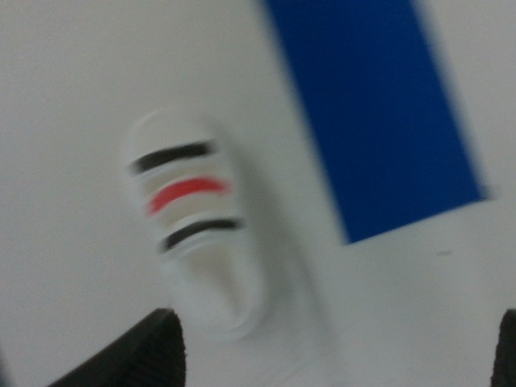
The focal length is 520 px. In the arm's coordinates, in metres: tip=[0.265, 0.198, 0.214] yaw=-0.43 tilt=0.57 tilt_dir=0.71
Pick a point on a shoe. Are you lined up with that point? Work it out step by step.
Shoe: pixel (195, 218)
Where the gripper would land: (249, 320)
Error right in the picture ≈ -0.029 m
Error up in the picture ≈ 0.047 m
Picture right, in the arm's axes = (cos(yaw), sin(yaw)) = (cos(-0.43), sin(-0.43)) = (0.909, -0.417)
Picture up, in the arm's axes = (-sin(yaw), cos(yaw)) = (0.417, 0.909)
Move = error right × picture right + error up × picture up = -0.029 × (0.909, -0.417) + 0.047 × (0.417, 0.909) = (-0.007, 0.055) m
New position = tip + move = (0.265, 0.198) + (-0.007, 0.055) = (0.258, 0.253) m
Length of the move = √((-0.007)² + 0.055²) = 0.055 m
Lined up (within 0.02 m)? 0.055 ≥ 0.02, so no
